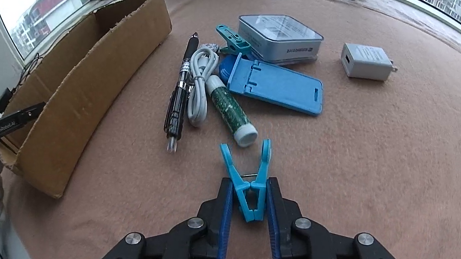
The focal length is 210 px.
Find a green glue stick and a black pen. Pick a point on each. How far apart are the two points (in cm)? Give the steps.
Green glue stick: pixel (231, 113), depth ≈ 14.5 cm
Black pen: pixel (181, 93), depth ≈ 15.3 cm
Offset in the image plane ≈ 4.4 cm
Depth offset = 15.3 − 14.5 = 0.8 cm
Total distance = √(offset in the image plane² + depth offset²) = √(4.4² + 0.8²) = 4.5 cm
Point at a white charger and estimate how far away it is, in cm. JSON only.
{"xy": [368, 61], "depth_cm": 16.4}
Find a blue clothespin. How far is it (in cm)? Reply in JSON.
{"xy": [248, 186], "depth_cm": 11.3}
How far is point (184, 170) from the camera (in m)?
0.138
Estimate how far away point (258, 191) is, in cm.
11.2
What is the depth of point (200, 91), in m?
0.153
